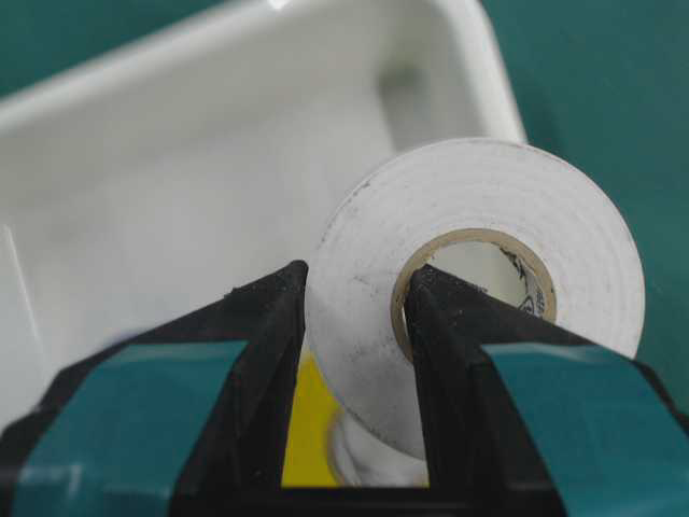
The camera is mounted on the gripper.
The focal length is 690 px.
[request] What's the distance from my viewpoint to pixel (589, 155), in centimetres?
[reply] 21.8
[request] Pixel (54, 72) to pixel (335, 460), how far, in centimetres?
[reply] 18.4
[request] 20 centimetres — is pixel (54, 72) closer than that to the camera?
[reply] No.
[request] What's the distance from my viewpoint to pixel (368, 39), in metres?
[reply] 0.213
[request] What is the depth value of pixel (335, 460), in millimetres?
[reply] 220
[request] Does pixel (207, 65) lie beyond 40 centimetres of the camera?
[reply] No.
